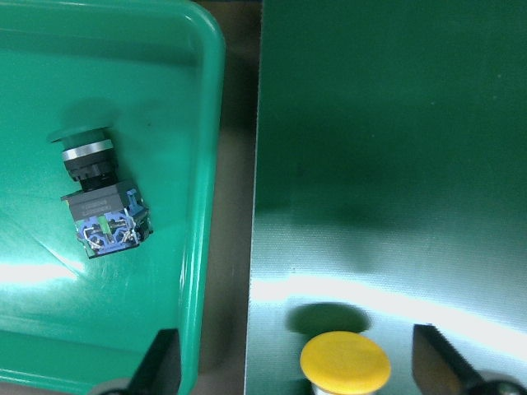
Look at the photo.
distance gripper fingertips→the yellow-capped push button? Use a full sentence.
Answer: The separation between the fingertips and the yellow-capped push button measures 0.029 meters.
